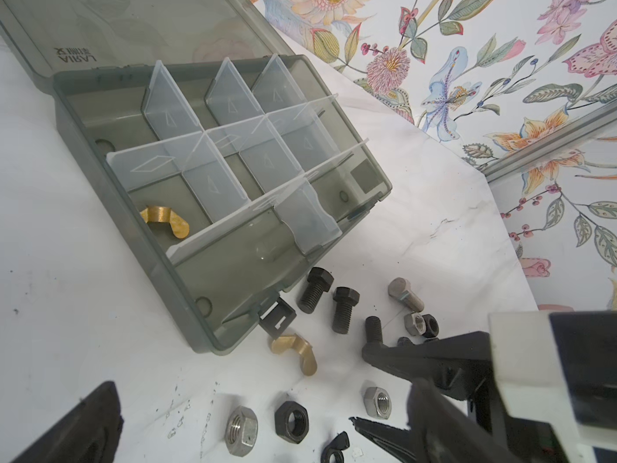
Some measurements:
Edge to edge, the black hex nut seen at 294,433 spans 28mm.
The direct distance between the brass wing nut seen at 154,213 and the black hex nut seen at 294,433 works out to 189mm.
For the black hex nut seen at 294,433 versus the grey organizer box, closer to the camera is the black hex nut.
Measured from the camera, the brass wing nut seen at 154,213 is 220mm away.
